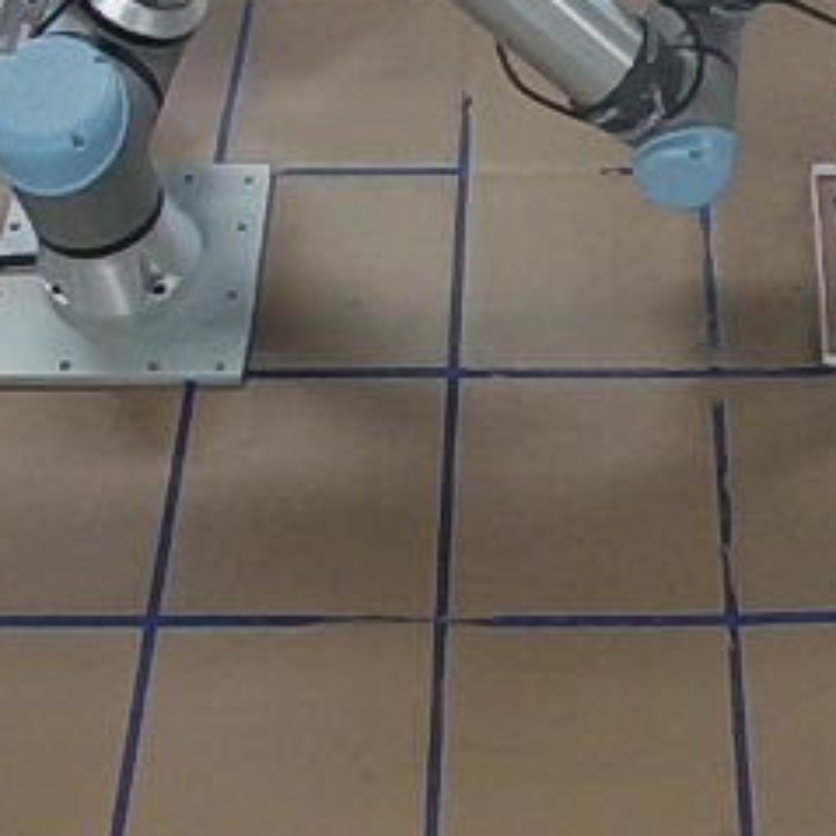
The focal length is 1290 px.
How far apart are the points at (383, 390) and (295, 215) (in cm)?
22.5
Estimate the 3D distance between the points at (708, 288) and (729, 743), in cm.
43.6
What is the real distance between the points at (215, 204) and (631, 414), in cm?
46.4
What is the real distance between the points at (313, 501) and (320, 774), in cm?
23.8
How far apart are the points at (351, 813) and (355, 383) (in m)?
0.389
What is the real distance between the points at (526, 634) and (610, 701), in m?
0.088
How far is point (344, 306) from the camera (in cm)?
122.1
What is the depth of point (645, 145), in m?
0.954
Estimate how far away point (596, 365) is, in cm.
118.5
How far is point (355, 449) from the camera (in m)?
1.146
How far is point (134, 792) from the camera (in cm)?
99.6
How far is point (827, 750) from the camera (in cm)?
100.5
